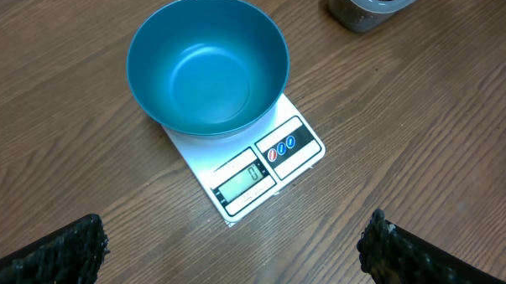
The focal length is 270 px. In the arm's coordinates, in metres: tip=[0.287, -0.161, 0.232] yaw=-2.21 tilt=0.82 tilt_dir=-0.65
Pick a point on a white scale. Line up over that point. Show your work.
White scale: pixel (246, 163)
Where the gripper would land: (232, 235)
Error right in the picture ≈ 0.014 m
Error up in the picture ≈ 0.082 m
Picture right, in the arm's axes = (cos(yaw), sin(yaw)) = (cos(-2.21), sin(-2.21)) = (-0.597, -0.803)
Picture up, in the arm's axes = (-sin(yaw), cos(yaw)) = (0.803, -0.597)
Move = error right · picture right + error up · picture up = 0.014 · (-0.597, -0.803) + 0.082 · (0.803, -0.597) = (0.057, -0.060) m
Goal = tip + move = (0.287, -0.161) + (0.057, -0.060) = (0.344, -0.221) m
Distance to move = √(0.057² + (-0.060)²) = 0.083 m
Lined up already (within 0.02 m)? 0.083 ≥ 0.02, so no
